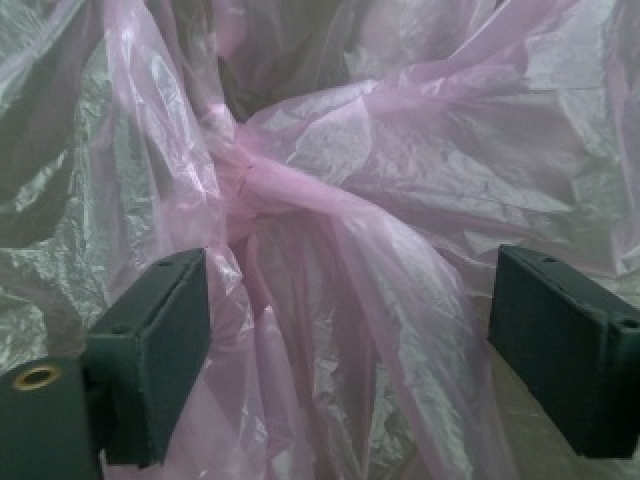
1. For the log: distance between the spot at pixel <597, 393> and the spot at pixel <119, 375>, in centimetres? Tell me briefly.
Around 7.9 centimeters.
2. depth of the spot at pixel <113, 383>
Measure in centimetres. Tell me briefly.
Approximately 6.9 centimeters.
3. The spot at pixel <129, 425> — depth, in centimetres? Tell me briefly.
Somewhere near 7.1 centimeters.
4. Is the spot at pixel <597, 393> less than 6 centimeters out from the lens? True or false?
False.
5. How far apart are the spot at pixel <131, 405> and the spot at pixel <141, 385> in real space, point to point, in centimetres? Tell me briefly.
It comes to 0.4 centimeters.
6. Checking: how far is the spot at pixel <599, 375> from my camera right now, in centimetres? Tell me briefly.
That's 7.3 centimeters.
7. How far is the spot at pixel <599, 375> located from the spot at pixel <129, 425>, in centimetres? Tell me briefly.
They're about 7.9 centimeters apart.
